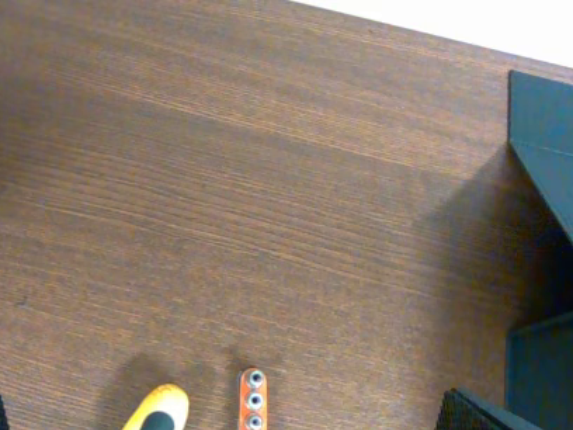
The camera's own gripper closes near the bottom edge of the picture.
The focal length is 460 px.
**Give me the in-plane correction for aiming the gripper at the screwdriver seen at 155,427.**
Approximately 3.9 cm left and 12.2 cm down.

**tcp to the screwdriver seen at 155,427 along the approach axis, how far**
11.0 cm ahead.

